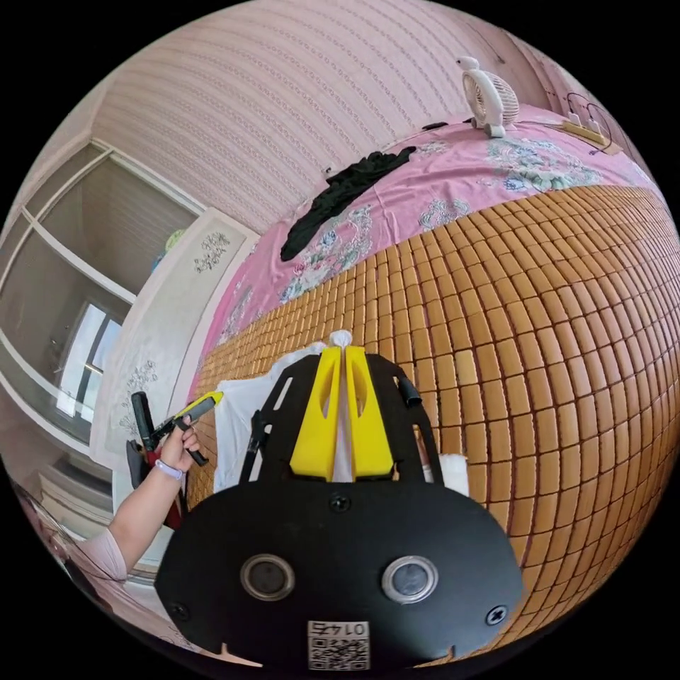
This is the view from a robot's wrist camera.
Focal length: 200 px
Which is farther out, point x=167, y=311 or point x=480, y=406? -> point x=167, y=311
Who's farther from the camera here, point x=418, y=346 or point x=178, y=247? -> point x=178, y=247
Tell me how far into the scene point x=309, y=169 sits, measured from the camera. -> 105.7 centimetres
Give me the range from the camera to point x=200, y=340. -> 108.1 centimetres
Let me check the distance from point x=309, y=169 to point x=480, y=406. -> 161.4 centimetres
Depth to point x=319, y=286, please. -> 48.5 centimetres
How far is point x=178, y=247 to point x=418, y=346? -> 165.2 centimetres
